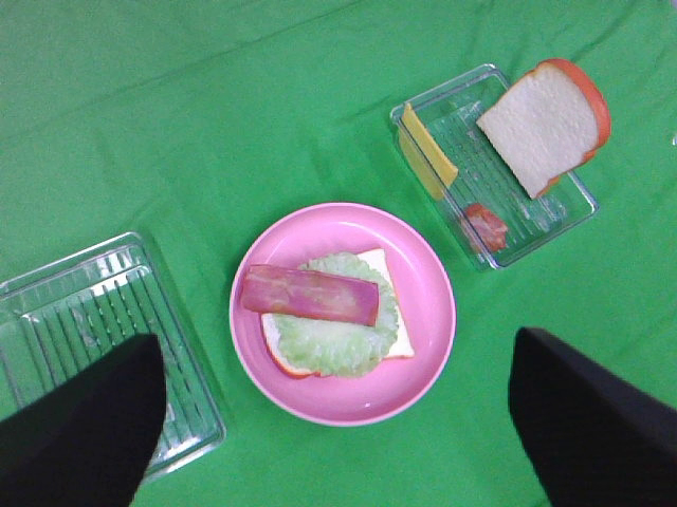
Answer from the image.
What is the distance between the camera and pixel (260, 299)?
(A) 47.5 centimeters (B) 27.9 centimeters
(A)
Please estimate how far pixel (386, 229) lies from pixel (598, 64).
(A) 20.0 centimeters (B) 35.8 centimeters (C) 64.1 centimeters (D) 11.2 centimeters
(B)
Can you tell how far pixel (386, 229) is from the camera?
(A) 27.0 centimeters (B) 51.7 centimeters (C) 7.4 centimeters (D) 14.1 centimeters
(B)
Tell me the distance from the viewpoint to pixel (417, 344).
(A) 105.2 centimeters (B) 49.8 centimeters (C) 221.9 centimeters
(B)
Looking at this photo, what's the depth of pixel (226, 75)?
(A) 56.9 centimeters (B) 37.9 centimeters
(A)
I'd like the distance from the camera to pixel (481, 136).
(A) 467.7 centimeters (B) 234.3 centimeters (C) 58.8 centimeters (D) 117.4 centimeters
(C)
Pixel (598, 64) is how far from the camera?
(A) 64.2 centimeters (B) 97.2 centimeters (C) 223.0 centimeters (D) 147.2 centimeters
(A)
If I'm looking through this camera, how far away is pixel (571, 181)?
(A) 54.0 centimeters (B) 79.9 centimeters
(A)
